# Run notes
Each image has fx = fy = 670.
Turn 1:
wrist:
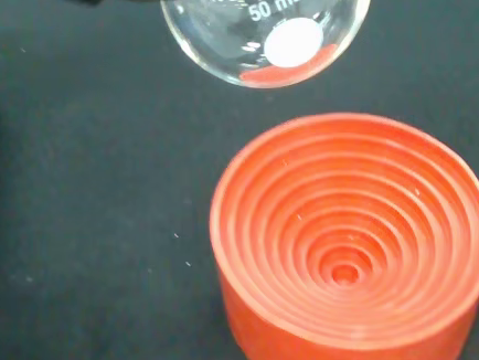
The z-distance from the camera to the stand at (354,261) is 271 millimetres.
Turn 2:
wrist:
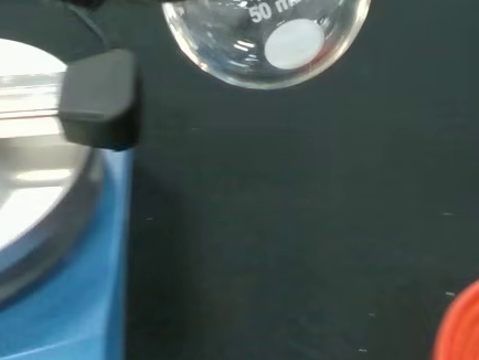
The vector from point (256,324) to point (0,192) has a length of 134 millimetres.
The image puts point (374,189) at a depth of 372 millimetres.
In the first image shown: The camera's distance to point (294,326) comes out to 215 millimetres.
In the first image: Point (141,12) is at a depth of 398 millimetres.
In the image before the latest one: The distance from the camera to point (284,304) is 229 millimetres.
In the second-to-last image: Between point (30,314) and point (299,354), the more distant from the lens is point (30,314).
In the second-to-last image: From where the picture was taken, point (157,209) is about 306 millimetres away.
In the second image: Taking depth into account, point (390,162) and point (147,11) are 214 millimetres apart.
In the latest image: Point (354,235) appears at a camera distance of 353 millimetres.
